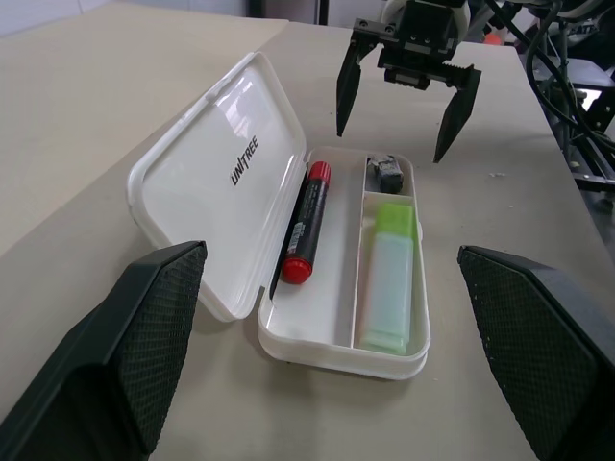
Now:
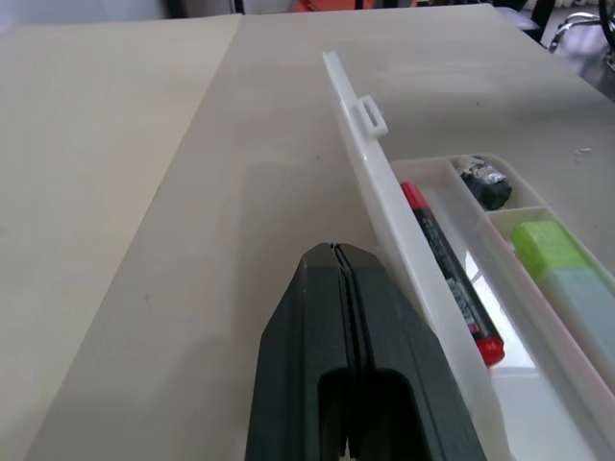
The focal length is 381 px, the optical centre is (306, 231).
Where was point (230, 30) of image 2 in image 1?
[272, 31]
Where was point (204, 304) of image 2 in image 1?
hidden
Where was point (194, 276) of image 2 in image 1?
hidden
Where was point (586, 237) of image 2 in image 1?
[444, 229]
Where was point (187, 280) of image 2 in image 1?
hidden
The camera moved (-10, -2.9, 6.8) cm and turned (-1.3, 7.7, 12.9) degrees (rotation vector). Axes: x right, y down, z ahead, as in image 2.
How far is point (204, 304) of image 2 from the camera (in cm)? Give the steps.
Same point in image 1: hidden, so can't triangulate
Estimated depth ≈ 18.7 cm
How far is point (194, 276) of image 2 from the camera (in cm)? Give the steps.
Same point in image 1: hidden, so can't triangulate
Estimated depth ≈ 20.2 cm
